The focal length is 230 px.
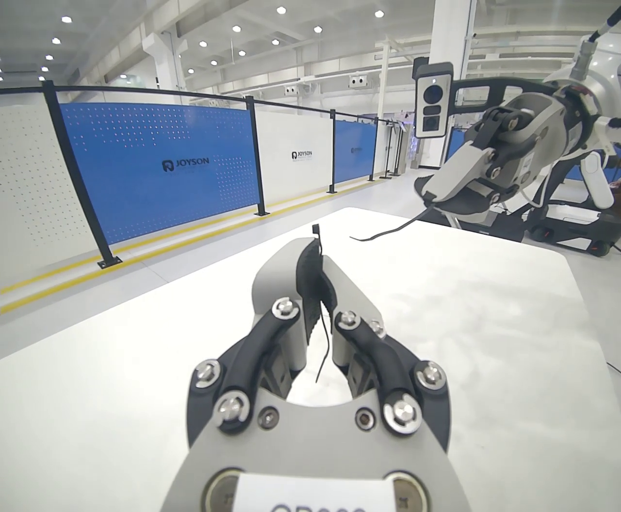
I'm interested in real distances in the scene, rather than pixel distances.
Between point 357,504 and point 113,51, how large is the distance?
706.8 centimetres

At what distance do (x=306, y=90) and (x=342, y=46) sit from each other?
106.7 centimetres

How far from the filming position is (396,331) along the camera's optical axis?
1.005ft

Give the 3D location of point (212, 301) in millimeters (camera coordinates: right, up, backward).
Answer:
(-162, -71, -363)

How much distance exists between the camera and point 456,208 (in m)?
0.19

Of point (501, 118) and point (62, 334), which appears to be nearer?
point (501, 118)

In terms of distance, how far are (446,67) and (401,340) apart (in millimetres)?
298

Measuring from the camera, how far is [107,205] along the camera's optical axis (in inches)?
60.20

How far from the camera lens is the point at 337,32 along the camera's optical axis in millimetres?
4363

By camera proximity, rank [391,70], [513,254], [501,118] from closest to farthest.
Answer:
[501,118], [513,254], [391,70]

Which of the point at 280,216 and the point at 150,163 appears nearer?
the point at 150,163

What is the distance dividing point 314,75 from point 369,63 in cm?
114.3

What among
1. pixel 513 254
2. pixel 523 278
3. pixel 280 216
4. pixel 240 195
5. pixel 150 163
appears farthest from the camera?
pixel 280 216

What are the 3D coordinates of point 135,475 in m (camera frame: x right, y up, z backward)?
(-0.144, -0.175, -0.168)

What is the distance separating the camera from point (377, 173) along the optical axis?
174.16 inches

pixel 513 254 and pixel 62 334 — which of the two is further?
pixel 513 254

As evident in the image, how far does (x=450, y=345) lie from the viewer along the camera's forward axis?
0.929 feet

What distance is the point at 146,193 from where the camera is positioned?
1.70 m

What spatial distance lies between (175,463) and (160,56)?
19.872ft

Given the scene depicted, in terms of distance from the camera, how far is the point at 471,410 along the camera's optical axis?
21.3 centimetres

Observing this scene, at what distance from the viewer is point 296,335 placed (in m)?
0.09

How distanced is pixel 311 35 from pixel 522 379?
6.23m

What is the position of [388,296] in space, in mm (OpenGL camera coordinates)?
(118, -64, -372)
